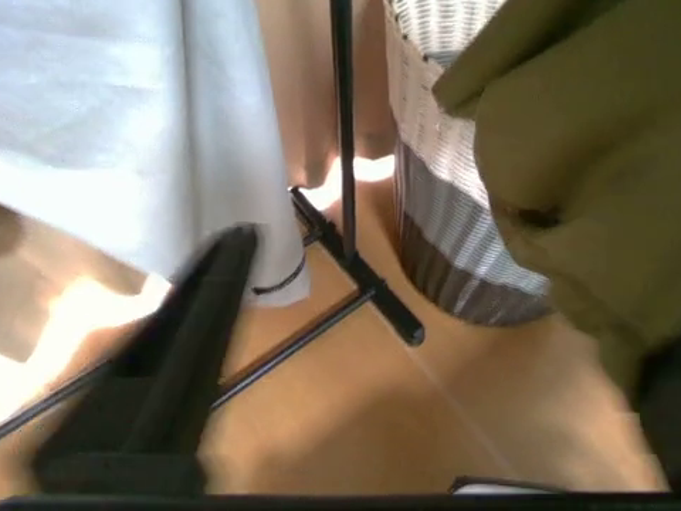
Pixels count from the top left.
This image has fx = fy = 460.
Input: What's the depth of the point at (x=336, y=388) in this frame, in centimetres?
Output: 76.7 cm
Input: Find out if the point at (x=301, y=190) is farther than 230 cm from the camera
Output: nope
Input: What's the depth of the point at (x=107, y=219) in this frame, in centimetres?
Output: 35.0 cm
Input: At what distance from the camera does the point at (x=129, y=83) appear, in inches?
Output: 10.8 in
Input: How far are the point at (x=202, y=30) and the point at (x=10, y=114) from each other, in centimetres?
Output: 11.8 cm
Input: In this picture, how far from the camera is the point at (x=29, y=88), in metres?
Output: 0.267 m
